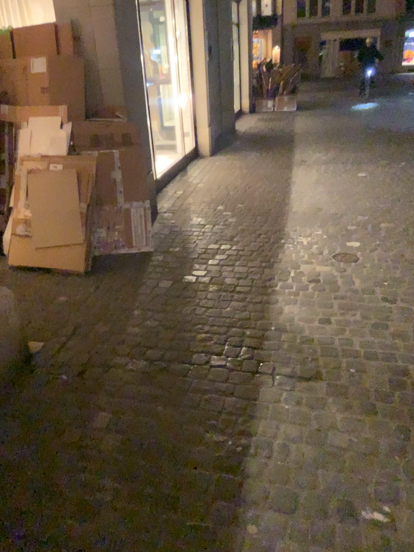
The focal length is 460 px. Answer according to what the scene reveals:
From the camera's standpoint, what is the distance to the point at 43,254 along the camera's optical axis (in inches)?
130

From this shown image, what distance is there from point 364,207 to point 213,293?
2.34 meters

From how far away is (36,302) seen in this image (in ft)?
9.53

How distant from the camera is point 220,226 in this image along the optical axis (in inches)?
164

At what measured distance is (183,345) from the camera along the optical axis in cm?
244

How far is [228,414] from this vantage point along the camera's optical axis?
1938mm

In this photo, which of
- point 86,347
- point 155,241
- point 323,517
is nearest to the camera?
point 323,517

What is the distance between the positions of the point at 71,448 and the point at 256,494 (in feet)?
2.42

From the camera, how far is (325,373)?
2.17m

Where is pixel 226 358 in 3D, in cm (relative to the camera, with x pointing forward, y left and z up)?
(231, -10, -44)

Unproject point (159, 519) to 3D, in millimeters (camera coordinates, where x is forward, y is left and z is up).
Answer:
(1490, 151, -811)

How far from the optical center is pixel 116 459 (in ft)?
5.68

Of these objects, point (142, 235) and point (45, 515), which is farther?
point (142, 235)

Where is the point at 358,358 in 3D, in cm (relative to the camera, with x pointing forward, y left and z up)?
(227, -75, -44)

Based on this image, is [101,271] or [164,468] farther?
[101,271]

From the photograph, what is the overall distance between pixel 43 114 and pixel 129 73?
2.51ft

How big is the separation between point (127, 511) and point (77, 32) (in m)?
3.45

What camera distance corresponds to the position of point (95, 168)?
3463mm

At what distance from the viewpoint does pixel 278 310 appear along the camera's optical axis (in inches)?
108

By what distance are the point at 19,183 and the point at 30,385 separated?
181cm

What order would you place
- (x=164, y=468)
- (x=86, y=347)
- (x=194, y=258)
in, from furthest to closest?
(x=194, y=258)
(x=86, y=347)
(x=164, y=468)

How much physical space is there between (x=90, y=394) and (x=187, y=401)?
448 millimetres

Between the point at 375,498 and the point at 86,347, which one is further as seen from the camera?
the point at 86,347
